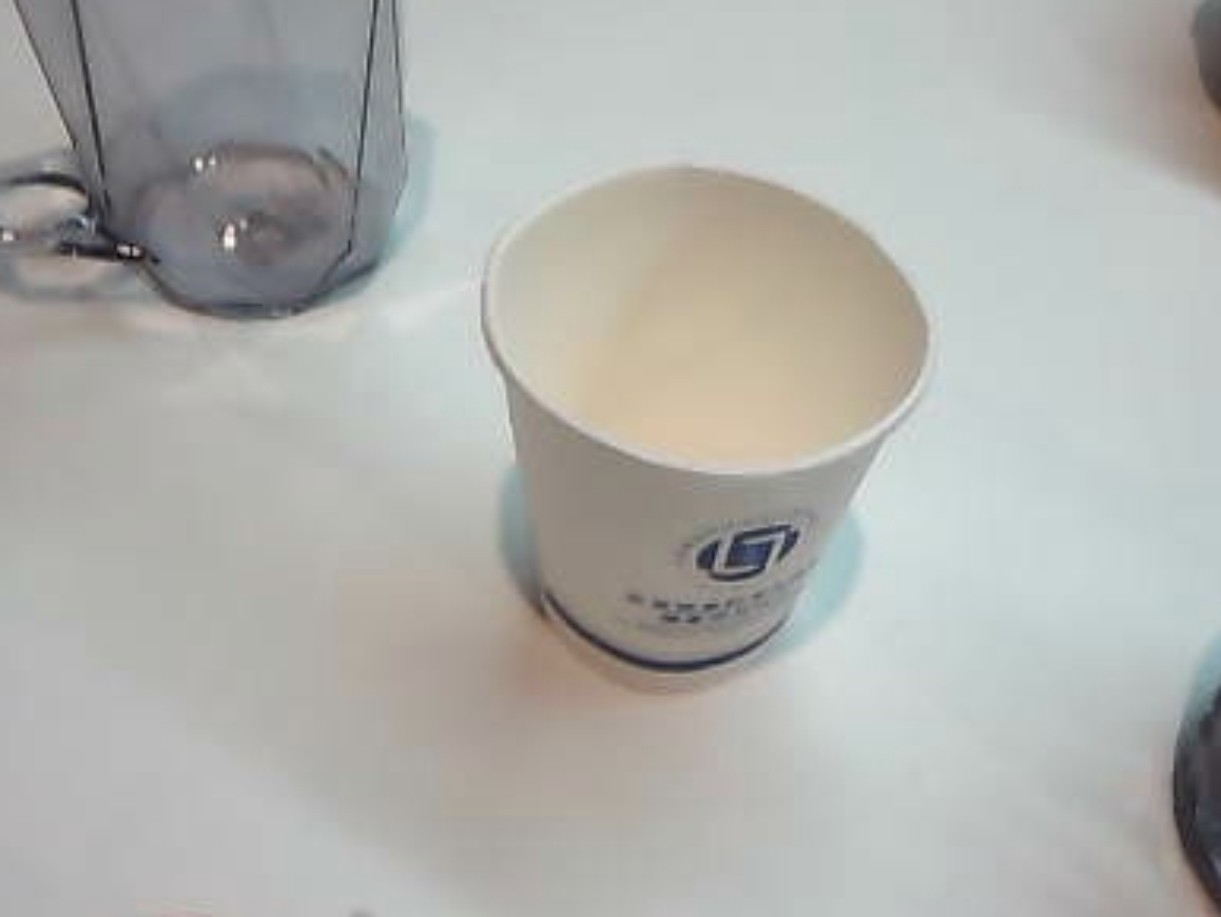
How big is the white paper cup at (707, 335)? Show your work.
Real span ≈ 9.0 cm
Opposite edges: (671, 168), (773, 634)
Apparent span = √((773 - 671)² + (634 - 168)²) = 477 px
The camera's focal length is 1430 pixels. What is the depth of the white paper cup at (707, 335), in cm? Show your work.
Distance = focal length · real span / apparent span = 1430 · 9.0 / 477 = 27.0 cm
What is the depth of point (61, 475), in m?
0.302
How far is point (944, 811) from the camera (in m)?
0.277
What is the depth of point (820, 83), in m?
0.416
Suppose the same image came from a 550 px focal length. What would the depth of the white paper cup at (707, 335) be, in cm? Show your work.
Distance = focal length · real span / apparent span = 550 · 9.0 / 477 = 10.4 cm
